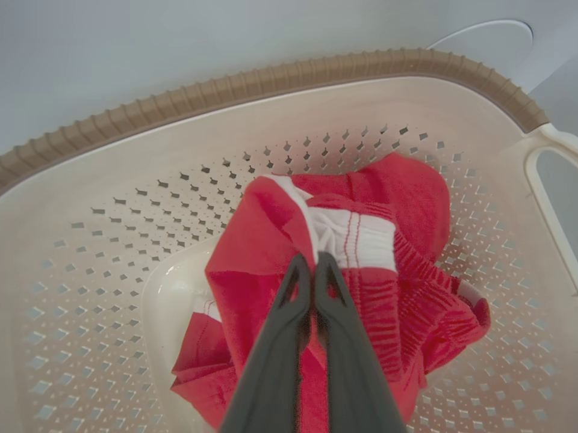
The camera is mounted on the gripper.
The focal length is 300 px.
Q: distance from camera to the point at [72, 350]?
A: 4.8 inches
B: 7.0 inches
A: B
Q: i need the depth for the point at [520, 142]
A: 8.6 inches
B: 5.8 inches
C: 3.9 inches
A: B
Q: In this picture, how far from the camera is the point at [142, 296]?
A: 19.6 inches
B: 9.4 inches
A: B
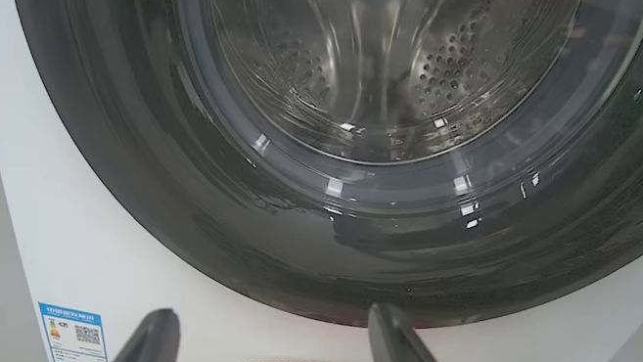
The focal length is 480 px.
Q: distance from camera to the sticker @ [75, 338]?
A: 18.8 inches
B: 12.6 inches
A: A
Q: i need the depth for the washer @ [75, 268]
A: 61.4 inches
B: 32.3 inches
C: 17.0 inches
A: C
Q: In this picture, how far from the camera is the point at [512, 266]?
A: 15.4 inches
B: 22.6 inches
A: A
